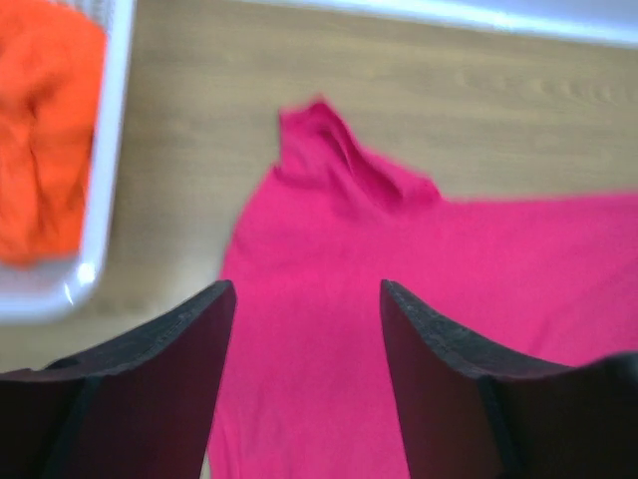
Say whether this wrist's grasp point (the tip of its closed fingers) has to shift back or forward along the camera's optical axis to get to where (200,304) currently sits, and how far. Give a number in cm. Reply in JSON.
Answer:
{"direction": "back", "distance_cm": 3.5}

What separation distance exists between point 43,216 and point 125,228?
6.0cm

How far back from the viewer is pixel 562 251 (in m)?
0.394

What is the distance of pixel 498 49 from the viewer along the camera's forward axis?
0.426 metres

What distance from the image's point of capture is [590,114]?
428 mm

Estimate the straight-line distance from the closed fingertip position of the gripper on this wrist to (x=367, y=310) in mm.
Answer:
217

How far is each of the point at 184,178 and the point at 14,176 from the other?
0.408 ft

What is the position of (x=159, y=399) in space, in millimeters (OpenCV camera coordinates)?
(-34, 33, 82)

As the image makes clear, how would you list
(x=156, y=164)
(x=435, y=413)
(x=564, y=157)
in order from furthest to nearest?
(x=564, y=157) → (x=156, y=164) → (x=435, y=413)

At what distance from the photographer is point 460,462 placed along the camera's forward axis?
0.071 metres

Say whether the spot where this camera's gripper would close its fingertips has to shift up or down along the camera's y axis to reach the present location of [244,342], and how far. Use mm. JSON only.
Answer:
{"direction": "down", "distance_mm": 68}

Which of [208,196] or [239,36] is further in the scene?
[239,36]

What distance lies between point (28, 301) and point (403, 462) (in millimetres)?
311

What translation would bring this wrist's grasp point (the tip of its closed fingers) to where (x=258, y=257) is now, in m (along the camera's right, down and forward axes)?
(-0.051, -0.005, 0.201)

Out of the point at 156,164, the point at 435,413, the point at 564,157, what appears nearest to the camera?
the point at 435,413

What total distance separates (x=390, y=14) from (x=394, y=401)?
0.392m

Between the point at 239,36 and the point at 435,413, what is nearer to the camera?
the point at 435,413

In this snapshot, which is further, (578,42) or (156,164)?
(578,42)

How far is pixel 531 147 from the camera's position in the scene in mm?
410

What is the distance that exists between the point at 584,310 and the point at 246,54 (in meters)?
0.422

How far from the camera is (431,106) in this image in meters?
0.402

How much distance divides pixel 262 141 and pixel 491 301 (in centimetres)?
26.8

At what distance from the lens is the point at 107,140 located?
0.246m

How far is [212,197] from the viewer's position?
35.4 cm

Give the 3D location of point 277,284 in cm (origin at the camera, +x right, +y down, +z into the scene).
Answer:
(-3.9, 3.5, 34.8)

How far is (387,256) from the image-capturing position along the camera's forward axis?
0.367 metres

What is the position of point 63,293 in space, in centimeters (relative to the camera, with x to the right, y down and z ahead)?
(-15.2, 2.9, 22.8)
